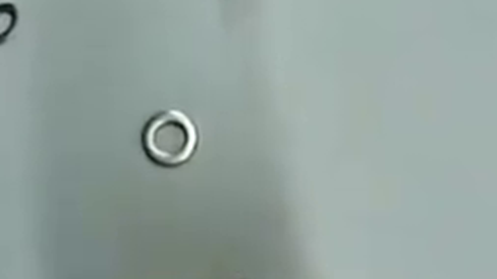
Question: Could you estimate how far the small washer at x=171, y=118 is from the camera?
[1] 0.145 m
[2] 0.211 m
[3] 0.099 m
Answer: 1

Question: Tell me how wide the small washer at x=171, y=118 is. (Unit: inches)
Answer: 0.8 in

